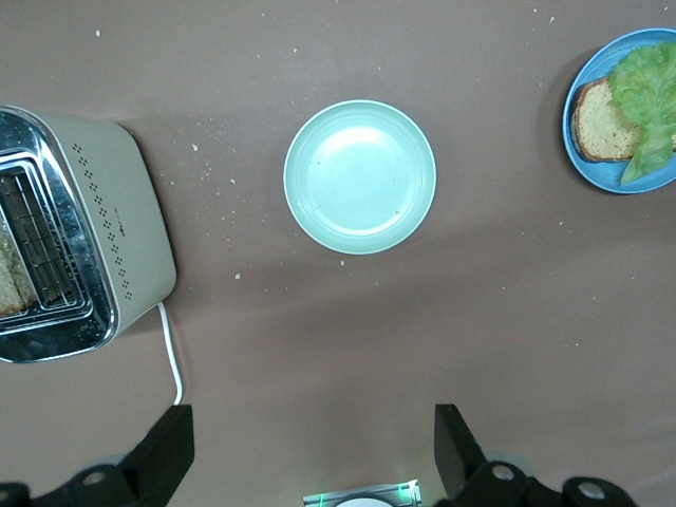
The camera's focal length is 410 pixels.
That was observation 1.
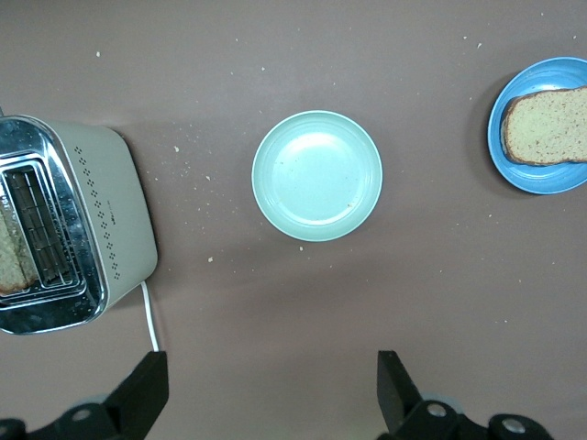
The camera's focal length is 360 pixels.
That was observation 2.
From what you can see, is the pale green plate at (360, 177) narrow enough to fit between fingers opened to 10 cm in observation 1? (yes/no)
no
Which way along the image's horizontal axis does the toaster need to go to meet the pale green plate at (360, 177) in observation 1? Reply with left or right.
right
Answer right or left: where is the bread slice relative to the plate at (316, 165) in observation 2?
right
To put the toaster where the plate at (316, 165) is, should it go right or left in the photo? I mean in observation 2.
right
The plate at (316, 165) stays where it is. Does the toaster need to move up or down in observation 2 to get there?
up
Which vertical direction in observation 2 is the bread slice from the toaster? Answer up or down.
up
